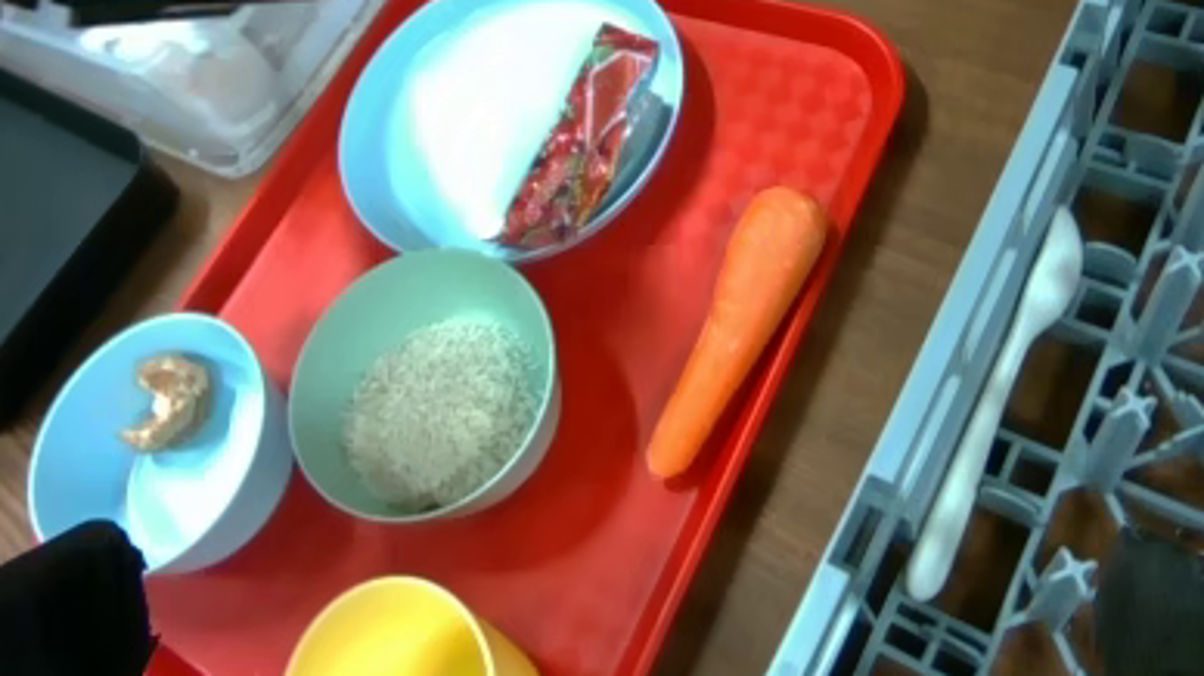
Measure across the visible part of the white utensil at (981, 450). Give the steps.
Real size ≈ 15.0 cm
Edges: (919, 600), (1076, 225)
Apparent size = √((1076 − 919)² + (600 − 225)²) = 407 px
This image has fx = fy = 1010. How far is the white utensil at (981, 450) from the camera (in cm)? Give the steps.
Depth = focal length × real size ÷ apparent size = 1010 × 15.0 ÷ 407 = 37.2 cm
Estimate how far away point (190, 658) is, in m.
0.428
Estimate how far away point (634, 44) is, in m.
0.516
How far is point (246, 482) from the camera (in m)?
0.428
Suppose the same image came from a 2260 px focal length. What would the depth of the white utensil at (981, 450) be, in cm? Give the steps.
Depth = focal length × real size ÷ apparent size = 2260 × 15.0 ÷ 407 = 83.3 cm
